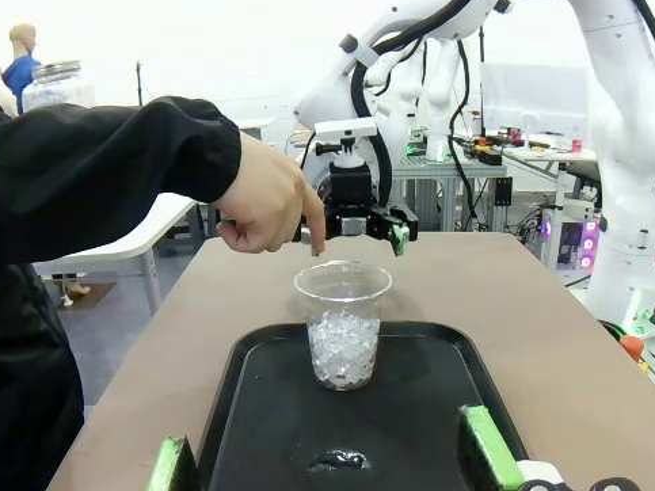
1. What's the range from the camera to pixel column 281, row 118?
A. 675.6 centimeters
B. 382.2 centimeters
B.
2. What's the range from the camera to pixel column 63, row 50?
A. 146.5 centimeters
B. 91.0 centimeters
C. 235.7 centimeters
D. 379.2 centimeters
D.
3. What's the range from the camera to pixel column 140, row 320?
A. 180.1 centimeters
B. 253.5 centimeters
B.
4. What's the range from the camera to pixel column 213, row 396?
A. 93.3 centimeters
B. 46.3 centimeters
C. 378.6 centimeters
D. 187.9 centimeters
B.
5. What's the range from the camera to pixel column 45, row 436?
A. 45.8 centimeters
B. 12.0 centimeters
C. 18.7 centimeters
D. 29.3 centimeters
A.
6. What's the range from the camera to pixel column 503, row 304?
A. 133.5 centimeters
B. 30.3 centimeters
C. 63.6 centimeters
C.
